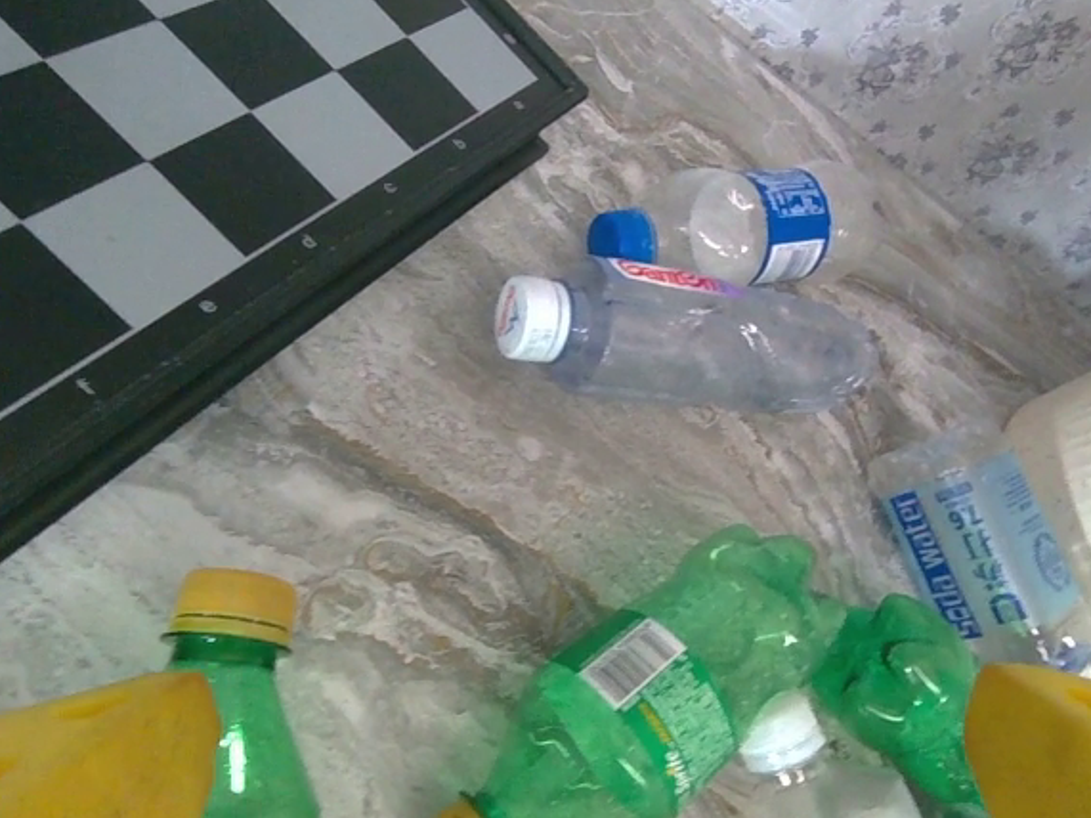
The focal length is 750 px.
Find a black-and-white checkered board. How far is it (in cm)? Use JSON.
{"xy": [167, 127], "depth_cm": 22.9}
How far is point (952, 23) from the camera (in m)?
0.48
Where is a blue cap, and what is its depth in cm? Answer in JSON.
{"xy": [625, 236], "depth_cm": 32.0}
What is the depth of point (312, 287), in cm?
23.4
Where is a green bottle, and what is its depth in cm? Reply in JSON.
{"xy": [637, 713], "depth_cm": 22.0}
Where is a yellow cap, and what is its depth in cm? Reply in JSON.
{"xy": [220, 601], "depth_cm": 18.8}
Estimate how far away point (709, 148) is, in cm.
43.1
